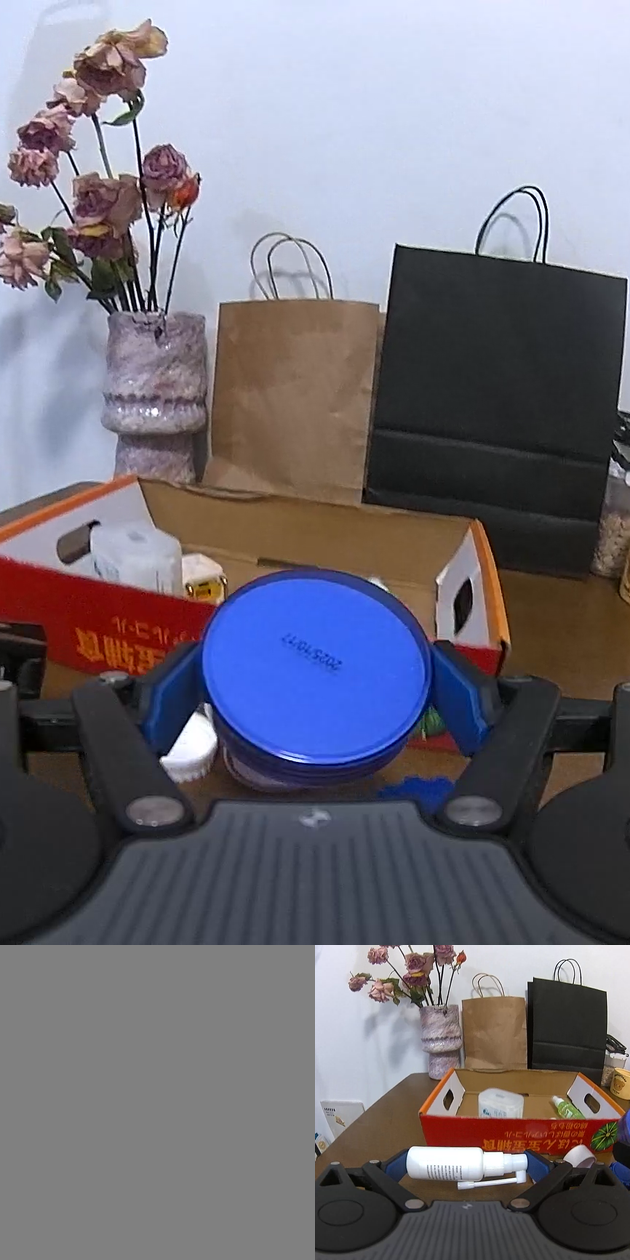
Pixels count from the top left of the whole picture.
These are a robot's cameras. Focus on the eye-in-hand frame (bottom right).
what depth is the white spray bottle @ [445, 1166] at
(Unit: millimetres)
126 mm.

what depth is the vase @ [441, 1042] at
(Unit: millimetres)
521 mm.

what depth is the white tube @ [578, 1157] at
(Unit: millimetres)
197 mm.

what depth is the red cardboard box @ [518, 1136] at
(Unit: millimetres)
243 mm.

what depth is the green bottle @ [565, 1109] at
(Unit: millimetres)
335 mm.

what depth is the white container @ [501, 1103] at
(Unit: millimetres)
245 mm.

